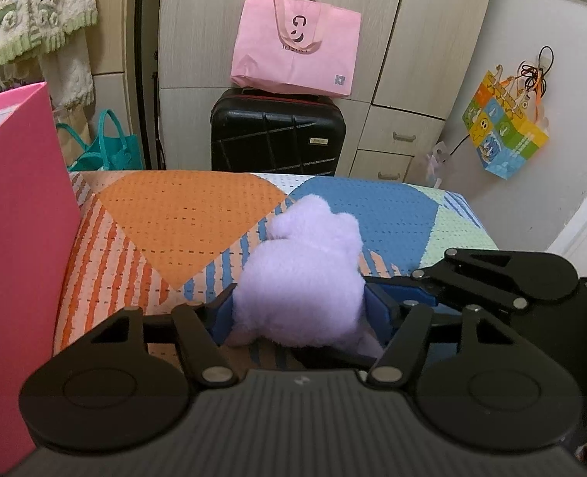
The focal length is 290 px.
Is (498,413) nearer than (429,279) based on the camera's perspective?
Yes

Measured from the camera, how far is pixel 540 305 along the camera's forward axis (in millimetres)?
98

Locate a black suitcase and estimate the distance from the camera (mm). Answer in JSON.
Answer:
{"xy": [278, 136], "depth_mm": 679}

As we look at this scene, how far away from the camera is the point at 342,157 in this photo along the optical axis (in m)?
1.02

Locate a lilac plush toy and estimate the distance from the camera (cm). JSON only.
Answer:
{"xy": [301, 271], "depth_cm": 13.0}

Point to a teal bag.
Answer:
(108,147)

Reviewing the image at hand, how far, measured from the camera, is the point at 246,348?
0.14m

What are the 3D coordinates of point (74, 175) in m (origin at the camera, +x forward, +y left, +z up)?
(0.204, 0.202, 0.055)

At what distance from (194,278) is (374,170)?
1.03m

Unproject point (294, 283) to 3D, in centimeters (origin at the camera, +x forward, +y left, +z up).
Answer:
(12.7, 0.0, -2.0)

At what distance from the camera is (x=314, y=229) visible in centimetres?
15.8

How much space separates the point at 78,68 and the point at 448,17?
4.062 ft

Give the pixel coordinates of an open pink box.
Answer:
(23,217)

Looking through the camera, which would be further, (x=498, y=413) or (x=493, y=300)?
(x=493, y=300)

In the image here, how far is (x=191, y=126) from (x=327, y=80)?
1.513ft

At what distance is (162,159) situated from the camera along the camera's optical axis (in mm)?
937

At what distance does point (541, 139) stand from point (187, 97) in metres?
1.01

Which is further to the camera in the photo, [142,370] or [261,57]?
[261,57]

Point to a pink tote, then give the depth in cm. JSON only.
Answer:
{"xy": [297, 43], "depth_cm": 59.8}

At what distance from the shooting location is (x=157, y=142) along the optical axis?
0.91 m

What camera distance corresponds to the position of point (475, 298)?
0.395ft

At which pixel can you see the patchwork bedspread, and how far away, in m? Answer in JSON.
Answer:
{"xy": [181, 217], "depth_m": 0.199}

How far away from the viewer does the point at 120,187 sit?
20.8cm
